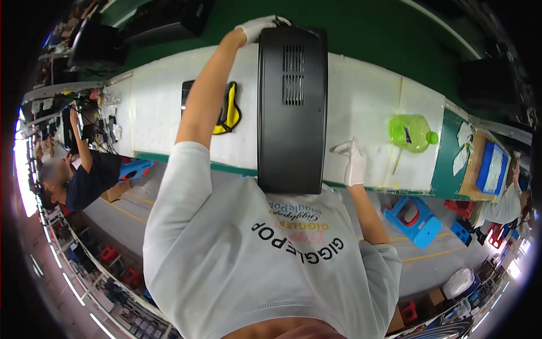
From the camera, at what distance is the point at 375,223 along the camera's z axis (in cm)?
32.8

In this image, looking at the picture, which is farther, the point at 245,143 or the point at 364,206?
the point at 245,143

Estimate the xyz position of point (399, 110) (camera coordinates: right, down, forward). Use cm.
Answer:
(40.2, -20.0, 45.3)

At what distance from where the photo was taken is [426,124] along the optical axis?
33.3 centimetres

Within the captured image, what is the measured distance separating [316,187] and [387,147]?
13.47 inches

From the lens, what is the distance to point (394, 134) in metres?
0.439

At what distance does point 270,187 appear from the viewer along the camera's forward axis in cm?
35.5

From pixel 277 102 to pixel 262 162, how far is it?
12.2cm

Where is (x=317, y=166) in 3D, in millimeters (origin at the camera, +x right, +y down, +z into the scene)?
(76, -7, 338)

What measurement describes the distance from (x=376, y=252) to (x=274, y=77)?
39.1cm

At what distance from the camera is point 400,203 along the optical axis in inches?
45.20

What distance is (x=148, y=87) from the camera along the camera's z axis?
50.5 cm

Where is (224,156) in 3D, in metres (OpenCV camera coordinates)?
(-0.180, -0.047, 0.549)

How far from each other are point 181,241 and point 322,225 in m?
0.205

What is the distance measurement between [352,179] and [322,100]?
17.4cm

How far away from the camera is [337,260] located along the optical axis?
0.701 feet

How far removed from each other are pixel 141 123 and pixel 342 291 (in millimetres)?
849

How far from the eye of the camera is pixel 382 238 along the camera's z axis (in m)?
0.317

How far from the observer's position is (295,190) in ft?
1.159
